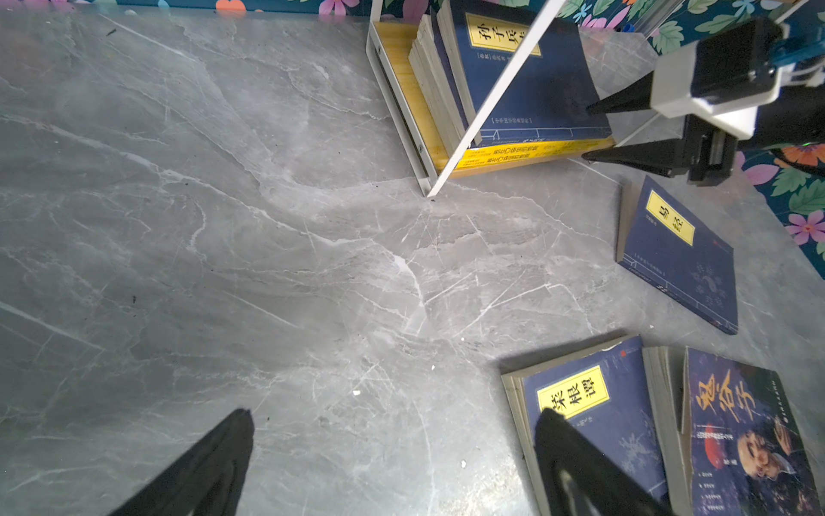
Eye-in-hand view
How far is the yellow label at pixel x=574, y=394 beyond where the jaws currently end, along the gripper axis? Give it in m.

about 0.125 metres

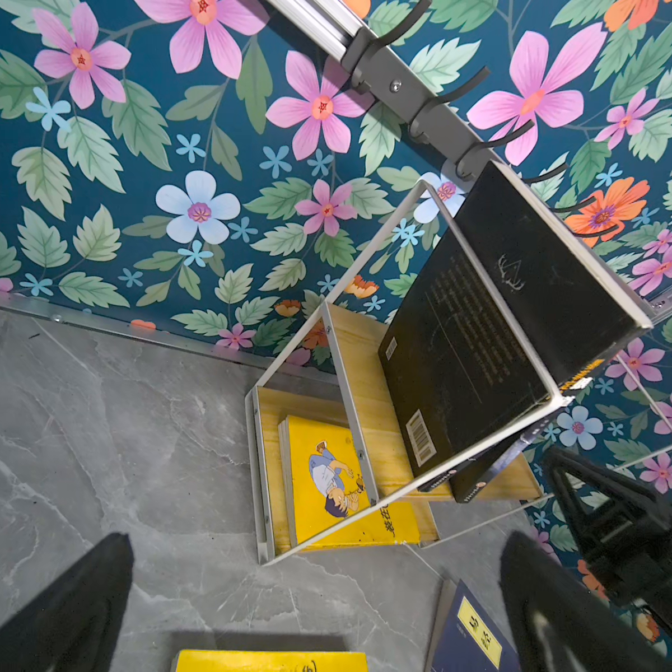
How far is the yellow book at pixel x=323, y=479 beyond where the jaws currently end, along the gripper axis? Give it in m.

about 0.290 metres

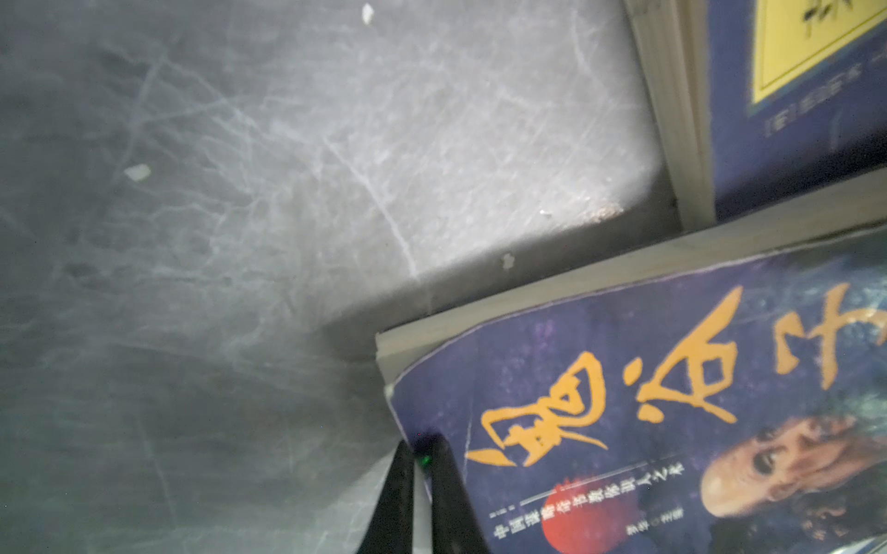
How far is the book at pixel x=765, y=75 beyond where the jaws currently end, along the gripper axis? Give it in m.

about 0.031 metres

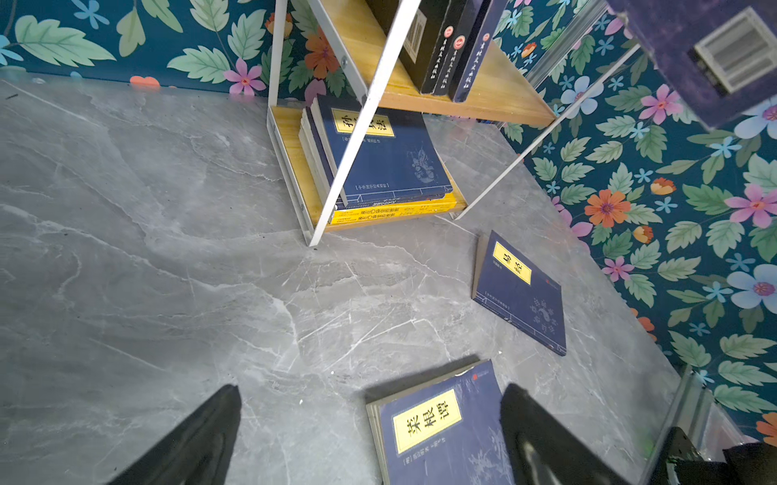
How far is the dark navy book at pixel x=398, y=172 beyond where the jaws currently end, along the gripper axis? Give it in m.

about 0.295 metres

